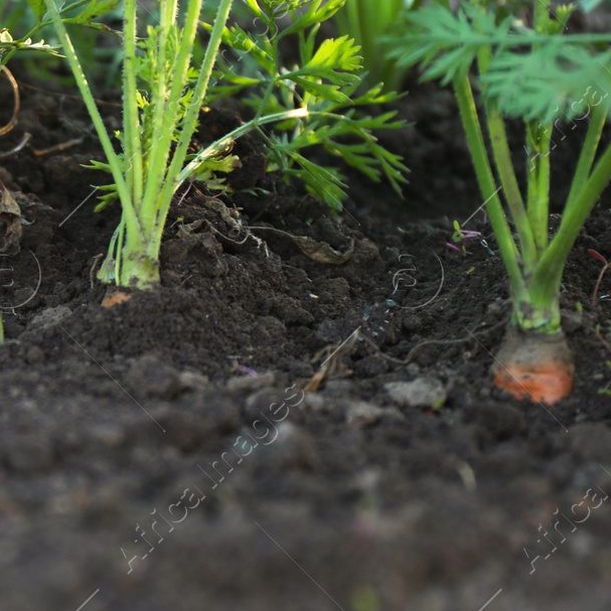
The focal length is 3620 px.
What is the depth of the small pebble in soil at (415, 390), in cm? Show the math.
Edge pixels: (386, 392), (446, 392)
Real size ≈ 2.4 cm
Size in pixels = 446 - 386 = 60 px
Distance from the camera = focal length × real size / size in pixels = 3620 × 2.4 / 60 = 144.8 cm
